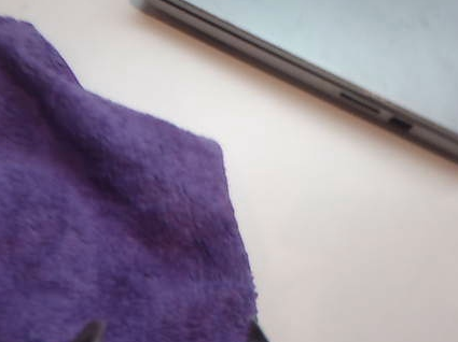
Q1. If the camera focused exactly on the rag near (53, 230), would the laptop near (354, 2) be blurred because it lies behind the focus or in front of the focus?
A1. behind the focus

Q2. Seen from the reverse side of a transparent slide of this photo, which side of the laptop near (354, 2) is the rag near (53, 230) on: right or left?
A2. right

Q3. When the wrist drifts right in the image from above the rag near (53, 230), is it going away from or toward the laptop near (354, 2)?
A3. toward

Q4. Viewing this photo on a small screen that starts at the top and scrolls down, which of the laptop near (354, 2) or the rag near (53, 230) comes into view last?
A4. the rag

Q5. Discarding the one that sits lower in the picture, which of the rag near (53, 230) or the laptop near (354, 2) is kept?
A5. the laptop

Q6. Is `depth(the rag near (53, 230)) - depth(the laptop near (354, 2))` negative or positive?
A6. negative

